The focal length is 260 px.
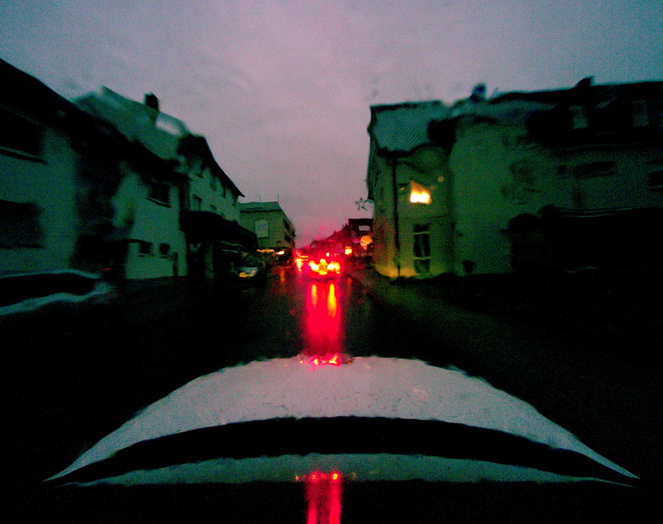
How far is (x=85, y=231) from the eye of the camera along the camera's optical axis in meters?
10.5

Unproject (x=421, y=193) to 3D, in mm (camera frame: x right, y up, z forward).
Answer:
(4843, 3634, 14056)

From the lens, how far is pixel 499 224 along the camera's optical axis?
13083 mm

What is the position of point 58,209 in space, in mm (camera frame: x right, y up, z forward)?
(-9847, 1856, 9425)

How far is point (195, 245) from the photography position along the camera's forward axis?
1783 cm

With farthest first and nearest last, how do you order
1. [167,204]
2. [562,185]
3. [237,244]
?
[237,244], [167,204], [562,185]

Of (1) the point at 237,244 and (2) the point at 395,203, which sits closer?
(2) the point at 395,203

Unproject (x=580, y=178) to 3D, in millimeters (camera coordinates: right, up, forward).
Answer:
(12626, 4187, 13352)

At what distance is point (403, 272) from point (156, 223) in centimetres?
1397

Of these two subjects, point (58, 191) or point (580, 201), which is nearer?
point (58, 191)

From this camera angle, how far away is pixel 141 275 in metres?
13.6

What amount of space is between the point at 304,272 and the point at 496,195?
38.3 feet

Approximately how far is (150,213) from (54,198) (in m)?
5.16

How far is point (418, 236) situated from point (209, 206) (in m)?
17.8

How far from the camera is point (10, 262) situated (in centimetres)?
797

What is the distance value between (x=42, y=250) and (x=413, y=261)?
15064 millimetres

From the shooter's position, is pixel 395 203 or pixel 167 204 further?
pixel 167 204

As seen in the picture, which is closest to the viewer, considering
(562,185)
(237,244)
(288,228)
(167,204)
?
(562,185)

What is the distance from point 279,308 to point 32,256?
8391mm

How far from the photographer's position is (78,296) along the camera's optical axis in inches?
202

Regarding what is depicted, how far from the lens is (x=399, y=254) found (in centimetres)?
1399

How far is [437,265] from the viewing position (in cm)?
1379

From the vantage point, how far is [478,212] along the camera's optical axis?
13066 mm
